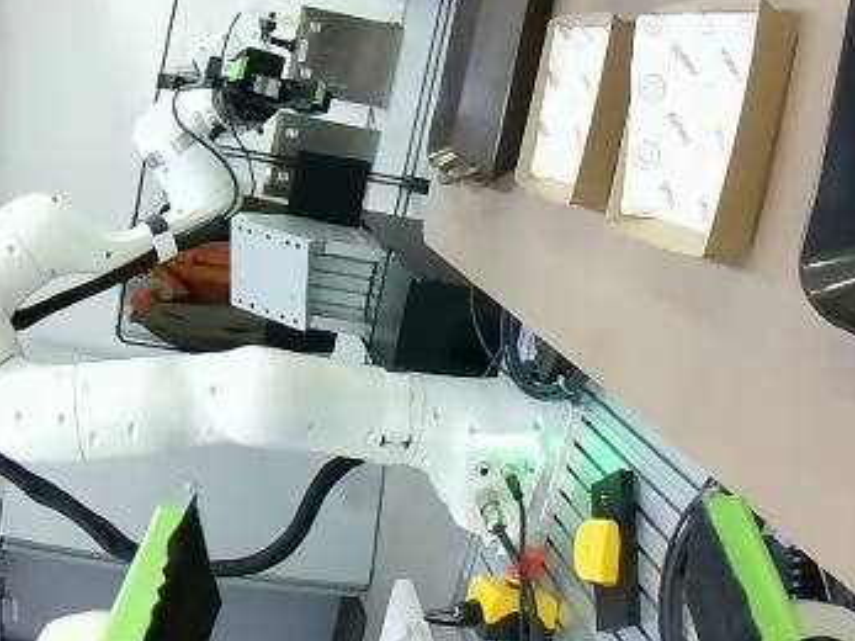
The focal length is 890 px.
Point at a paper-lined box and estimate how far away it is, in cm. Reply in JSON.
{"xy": [570, 144], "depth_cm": 69.7}
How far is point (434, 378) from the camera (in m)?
1.05
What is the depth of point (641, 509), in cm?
80.9
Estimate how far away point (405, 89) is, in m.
4.71
